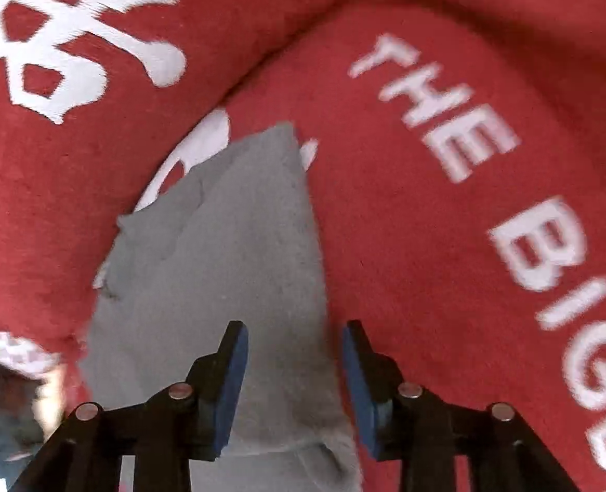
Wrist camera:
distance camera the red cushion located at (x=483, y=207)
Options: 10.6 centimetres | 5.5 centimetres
10.6 centimetres
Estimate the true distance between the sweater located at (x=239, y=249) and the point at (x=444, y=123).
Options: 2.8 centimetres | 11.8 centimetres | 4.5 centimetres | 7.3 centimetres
11.8 centimetres
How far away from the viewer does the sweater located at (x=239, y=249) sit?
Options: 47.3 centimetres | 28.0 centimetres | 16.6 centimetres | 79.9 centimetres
16.6 centimetres
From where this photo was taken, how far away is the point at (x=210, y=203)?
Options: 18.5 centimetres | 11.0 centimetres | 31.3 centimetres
18.5 centimetres
